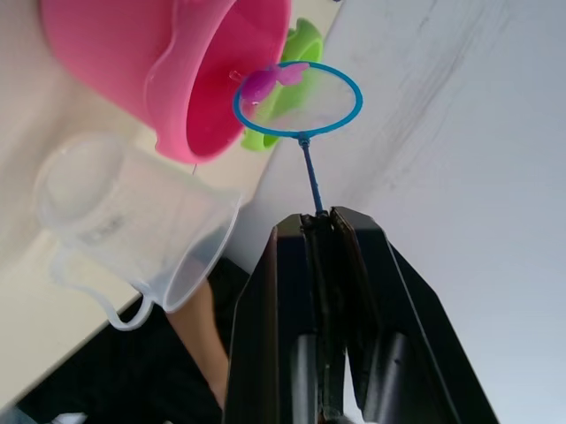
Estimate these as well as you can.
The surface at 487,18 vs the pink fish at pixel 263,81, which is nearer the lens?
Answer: The pink fish at pixel 263,81, I think.
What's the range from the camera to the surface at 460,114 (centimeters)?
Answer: Estimated at 66 centimeters.
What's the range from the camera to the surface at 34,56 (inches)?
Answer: Around 7 inches.
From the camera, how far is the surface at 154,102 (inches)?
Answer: 6 inches or so.
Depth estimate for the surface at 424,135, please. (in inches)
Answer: 27 inches or so.
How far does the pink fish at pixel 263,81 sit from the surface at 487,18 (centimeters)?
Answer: ~57 centimeters
